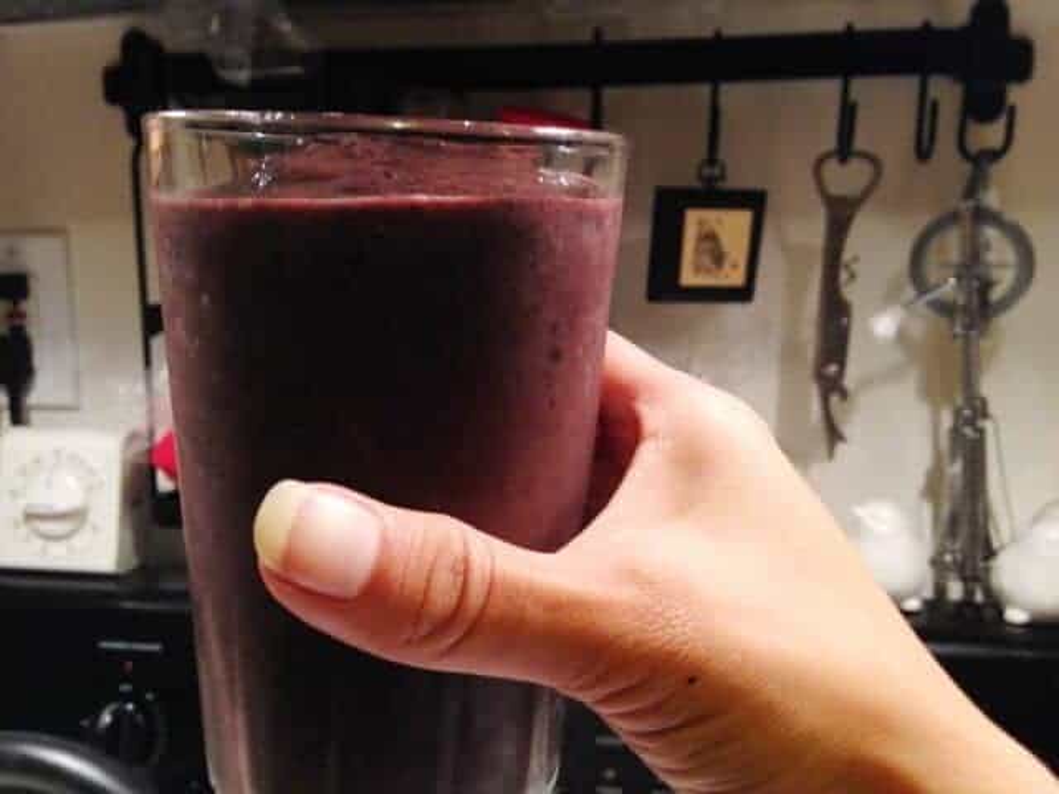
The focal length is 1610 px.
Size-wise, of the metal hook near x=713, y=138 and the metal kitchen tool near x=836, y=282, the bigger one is the metal kitchen tool.
